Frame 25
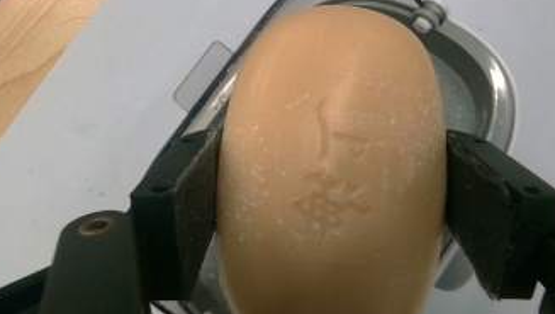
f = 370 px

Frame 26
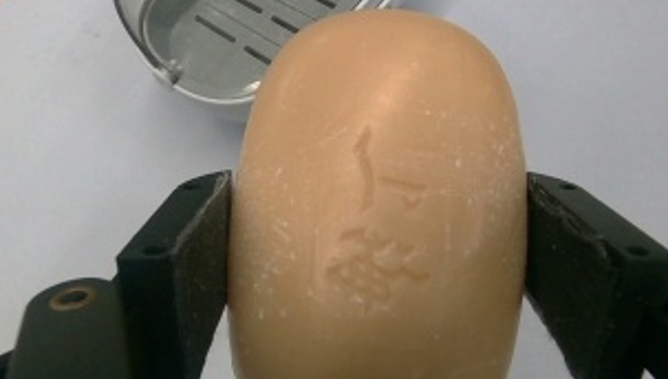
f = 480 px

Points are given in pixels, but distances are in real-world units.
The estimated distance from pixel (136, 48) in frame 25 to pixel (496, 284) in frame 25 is 17.2cm.
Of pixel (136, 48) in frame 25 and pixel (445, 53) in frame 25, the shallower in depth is pixel (445, 53) in frame 25.
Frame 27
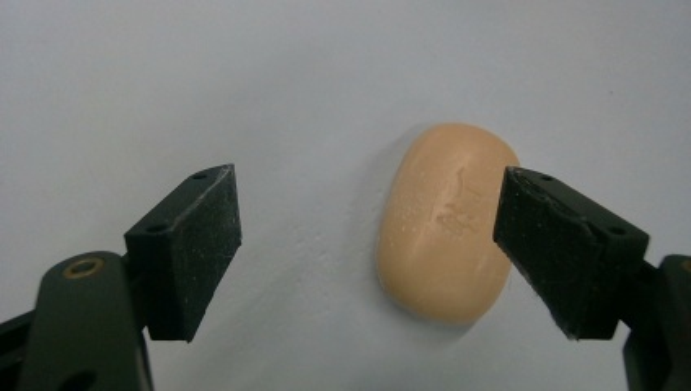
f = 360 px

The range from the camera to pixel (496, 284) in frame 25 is 7.3cm.
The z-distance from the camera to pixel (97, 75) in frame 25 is 17.9cm.
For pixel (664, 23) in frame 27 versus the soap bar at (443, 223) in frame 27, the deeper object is pixel (664, 23) in frame 27.
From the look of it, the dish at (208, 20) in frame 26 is 20.1cm from the camera.
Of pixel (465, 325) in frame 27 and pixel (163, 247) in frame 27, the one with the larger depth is pixel (465, 325) in frame 27.
